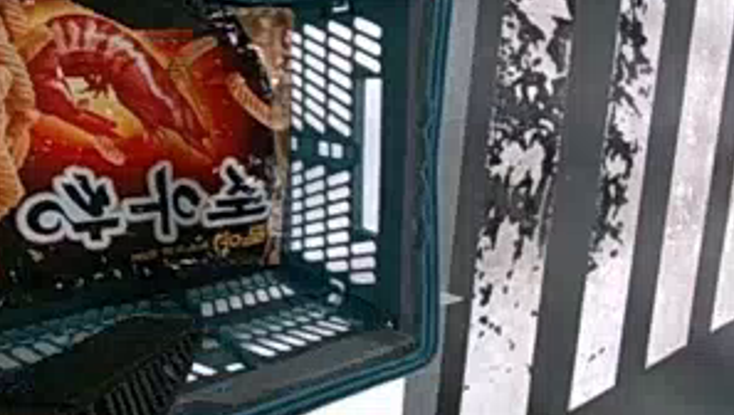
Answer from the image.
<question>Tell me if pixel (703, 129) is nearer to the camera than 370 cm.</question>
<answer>Yes</answer>
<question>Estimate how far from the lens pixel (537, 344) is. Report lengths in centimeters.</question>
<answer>Approximately 205.5 cm.</answer>
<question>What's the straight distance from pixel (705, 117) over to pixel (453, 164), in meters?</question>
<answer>It comes to 1.953 m.</answer>
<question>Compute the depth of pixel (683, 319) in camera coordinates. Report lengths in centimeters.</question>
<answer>It's about 299.8 cm away.</answer>
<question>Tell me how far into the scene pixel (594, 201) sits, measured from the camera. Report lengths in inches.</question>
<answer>It's about 84.5 in away.</answer>
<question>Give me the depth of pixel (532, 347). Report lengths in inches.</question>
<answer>Close to 80.3 in.</answer>
